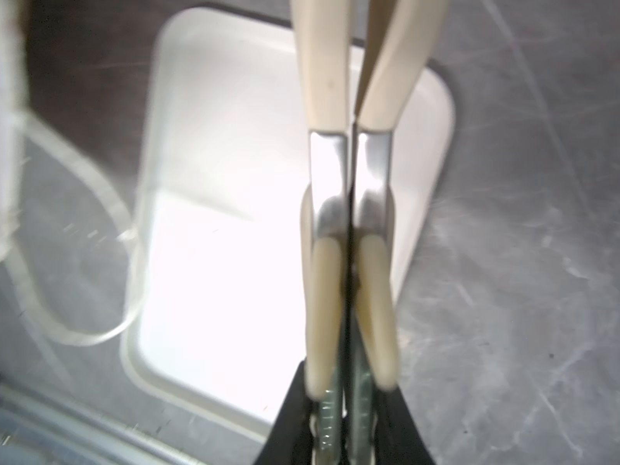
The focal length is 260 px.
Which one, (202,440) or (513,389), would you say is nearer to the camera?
(513,389)

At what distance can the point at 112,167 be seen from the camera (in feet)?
0.83

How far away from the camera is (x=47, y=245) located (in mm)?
294

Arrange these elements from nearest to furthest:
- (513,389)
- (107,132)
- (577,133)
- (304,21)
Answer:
(304,21)
(577,133)
(513,389)
(107,132)

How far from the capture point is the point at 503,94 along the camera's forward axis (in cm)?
15.9

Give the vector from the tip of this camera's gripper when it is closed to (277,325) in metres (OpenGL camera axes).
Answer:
(-0.037, -0.027, -0.136)

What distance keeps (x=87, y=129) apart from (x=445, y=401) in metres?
0.38

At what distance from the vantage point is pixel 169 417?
0.29 meters

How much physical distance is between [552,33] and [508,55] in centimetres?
2.8

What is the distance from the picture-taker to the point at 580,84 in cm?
14.5

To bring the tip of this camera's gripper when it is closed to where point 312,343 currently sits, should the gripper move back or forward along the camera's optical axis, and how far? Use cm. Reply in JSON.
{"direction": "back", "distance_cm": 4.4}

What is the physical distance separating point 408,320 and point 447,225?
0.253 ft

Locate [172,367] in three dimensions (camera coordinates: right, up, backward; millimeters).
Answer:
(-130, -121, -272)

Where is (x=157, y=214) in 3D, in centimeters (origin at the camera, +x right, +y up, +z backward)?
(-13.1, 1.6, -24.5)

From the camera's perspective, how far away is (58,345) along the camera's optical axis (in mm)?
315

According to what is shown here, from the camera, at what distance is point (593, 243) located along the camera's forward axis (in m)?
0.16

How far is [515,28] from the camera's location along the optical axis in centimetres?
15.1

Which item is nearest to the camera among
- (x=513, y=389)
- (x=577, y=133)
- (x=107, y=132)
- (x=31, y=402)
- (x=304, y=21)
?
(x=304, y=21)

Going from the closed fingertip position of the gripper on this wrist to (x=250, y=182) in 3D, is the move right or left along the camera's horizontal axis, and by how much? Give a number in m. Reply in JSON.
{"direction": "left", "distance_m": 0.057}

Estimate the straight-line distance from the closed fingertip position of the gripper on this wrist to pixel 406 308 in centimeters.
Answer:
12.6

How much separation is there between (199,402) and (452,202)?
0.926 feet

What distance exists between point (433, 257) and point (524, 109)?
0.11 m

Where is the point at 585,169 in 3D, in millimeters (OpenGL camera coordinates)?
(184, 40, -152)

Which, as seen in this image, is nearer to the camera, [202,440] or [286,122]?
[286,122]

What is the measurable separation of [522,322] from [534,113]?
0.14 m

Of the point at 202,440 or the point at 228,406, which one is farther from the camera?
the point at 202,440

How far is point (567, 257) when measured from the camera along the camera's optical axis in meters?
0.16
